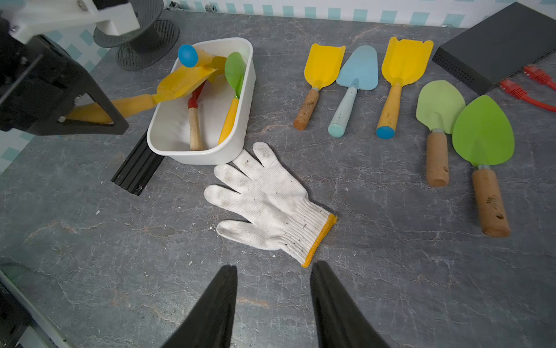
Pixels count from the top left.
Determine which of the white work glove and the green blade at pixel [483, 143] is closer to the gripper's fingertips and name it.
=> the white work glove
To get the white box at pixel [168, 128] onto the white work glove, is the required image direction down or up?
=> down
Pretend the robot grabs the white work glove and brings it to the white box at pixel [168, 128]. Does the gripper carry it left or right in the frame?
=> left
